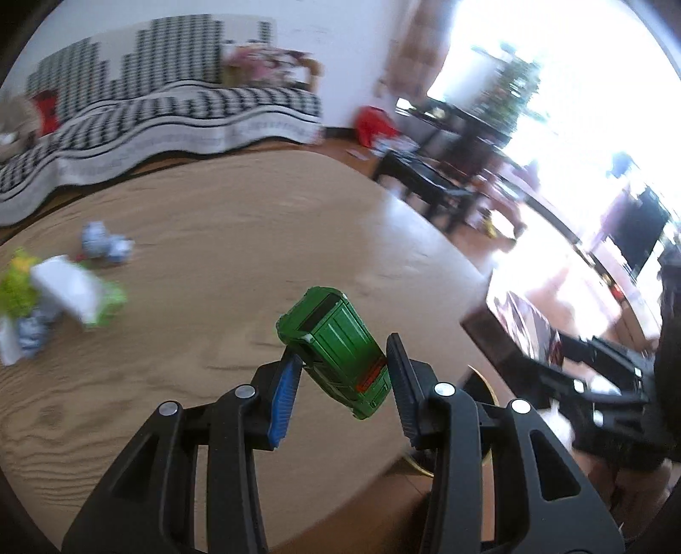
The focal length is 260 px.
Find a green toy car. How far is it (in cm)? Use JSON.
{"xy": [336, 341], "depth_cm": 10.6}
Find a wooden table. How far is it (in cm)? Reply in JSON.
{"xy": [213, 239], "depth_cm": 28.5}
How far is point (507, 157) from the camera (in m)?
1.093
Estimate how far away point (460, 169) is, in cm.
119.3
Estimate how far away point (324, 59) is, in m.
1.398
